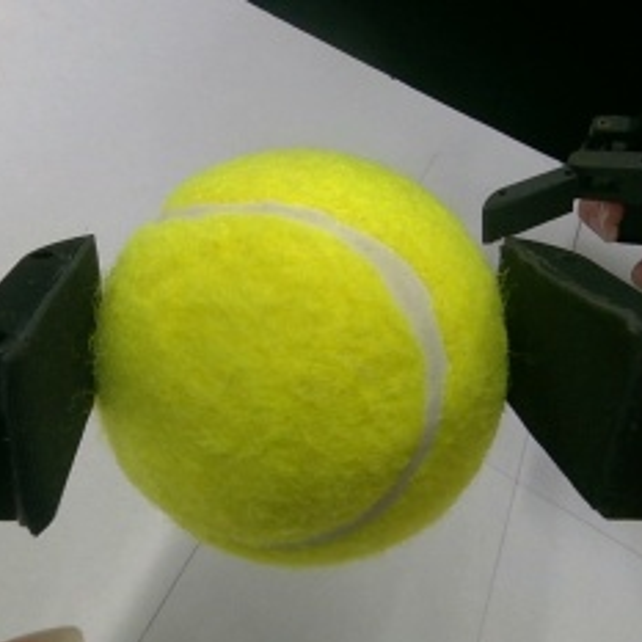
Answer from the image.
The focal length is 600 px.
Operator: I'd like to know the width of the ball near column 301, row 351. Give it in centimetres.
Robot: 6.7
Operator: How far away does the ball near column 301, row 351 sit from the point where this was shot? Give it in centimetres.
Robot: 8.4
